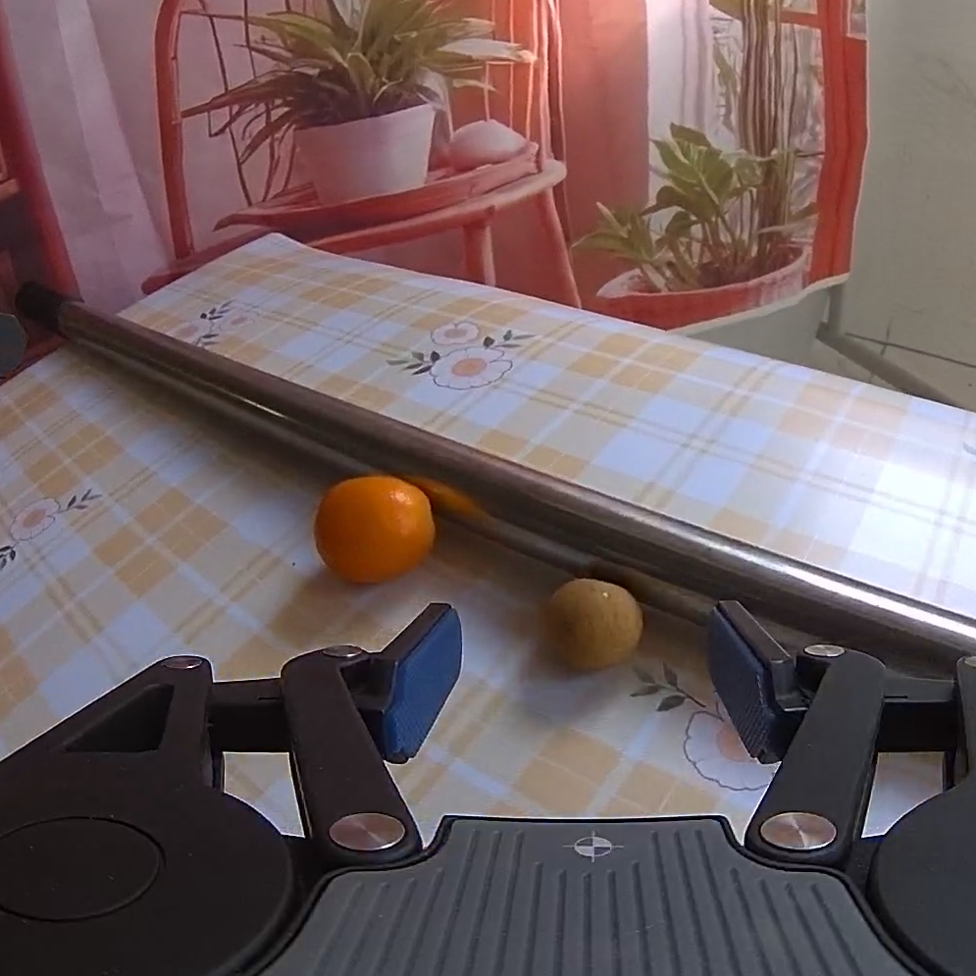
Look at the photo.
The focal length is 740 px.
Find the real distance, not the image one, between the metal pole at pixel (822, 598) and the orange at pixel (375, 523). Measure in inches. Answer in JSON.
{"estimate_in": 5}
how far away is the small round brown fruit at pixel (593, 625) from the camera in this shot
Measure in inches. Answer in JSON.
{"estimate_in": 8}
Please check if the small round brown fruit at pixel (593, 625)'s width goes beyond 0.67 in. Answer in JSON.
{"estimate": true}
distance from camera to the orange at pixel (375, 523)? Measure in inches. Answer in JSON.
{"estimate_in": 9}
